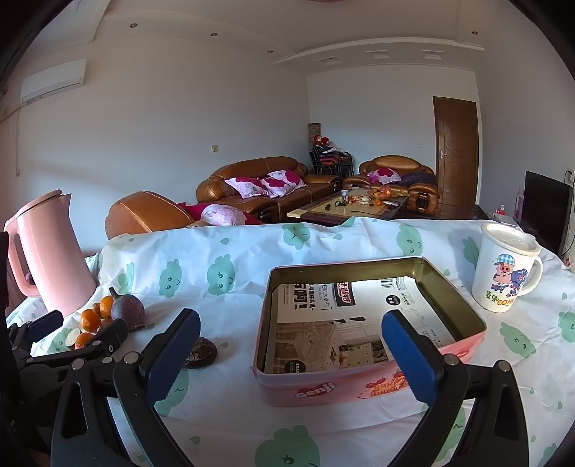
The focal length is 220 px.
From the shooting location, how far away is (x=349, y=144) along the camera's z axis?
13.134ft

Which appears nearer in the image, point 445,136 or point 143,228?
point 143,228

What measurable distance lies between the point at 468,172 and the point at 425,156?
3.077ft

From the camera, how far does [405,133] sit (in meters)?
3.345

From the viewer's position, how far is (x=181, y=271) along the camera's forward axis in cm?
32.0

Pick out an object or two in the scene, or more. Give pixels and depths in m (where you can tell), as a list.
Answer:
- pink tin (367, 382): 0.131 m
- dark fruit (201, 354): 0.184 m
- white cartoon mug (503, 269)

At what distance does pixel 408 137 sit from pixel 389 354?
14.440ft

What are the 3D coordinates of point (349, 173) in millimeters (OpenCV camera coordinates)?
(1164, -1450, 4070)

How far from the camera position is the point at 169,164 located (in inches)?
84.89

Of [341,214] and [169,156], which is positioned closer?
[341,214]

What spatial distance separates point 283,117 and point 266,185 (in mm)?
1899

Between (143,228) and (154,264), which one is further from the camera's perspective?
(143,228)

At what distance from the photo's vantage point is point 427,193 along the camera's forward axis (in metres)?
2.701

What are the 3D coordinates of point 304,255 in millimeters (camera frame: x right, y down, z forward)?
(20, 11, 304)

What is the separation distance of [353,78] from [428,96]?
5.115 feet

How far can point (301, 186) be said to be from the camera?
10.192 feet

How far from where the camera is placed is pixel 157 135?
6.315ft

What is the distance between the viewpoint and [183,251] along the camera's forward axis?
334 mm
